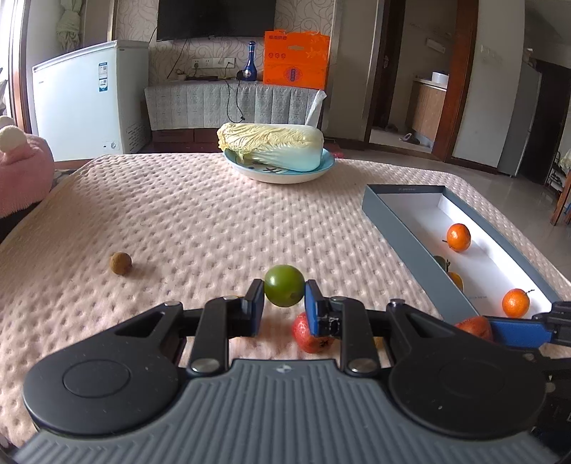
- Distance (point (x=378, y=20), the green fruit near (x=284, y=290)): 234.3 centimeters
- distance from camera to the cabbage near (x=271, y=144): 44.7 centimeters
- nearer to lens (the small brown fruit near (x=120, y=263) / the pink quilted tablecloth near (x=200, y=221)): The small brown fruit
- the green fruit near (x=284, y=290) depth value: 14.9 centimeters
